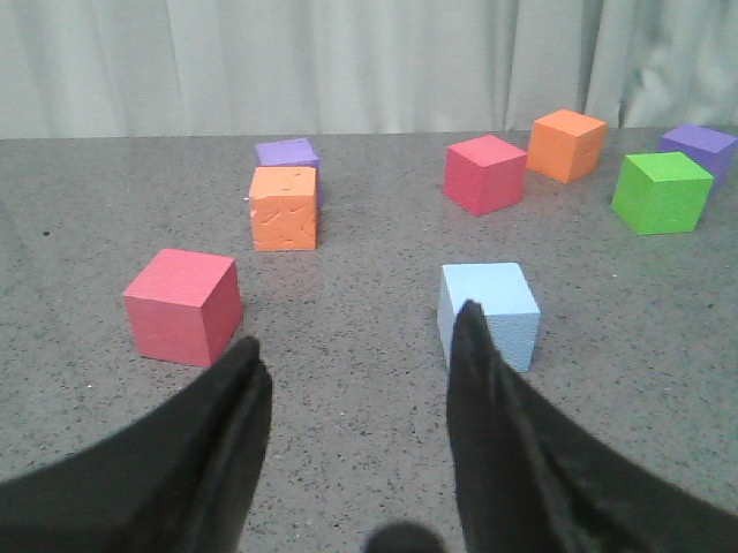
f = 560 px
Input: Check if point (x=639, y=267) is closer to camera than point (x=253, y=22). Reply YES or NO.
Output: YES
Input: is point (x=153, y=485) more distant from the lens than point (x=645, y=275)
Reply YES or NO.
Output: NO
Input: For my depth test, please say which of point (x=276, y=497) and point (x=374, y=191) is the farther object.
Output: Point (x=374, y=191) is the farther one.
Input: what is distance of point (x=266, y=377) to the camera
No need to be exact.
Output: 11cm, roughly.
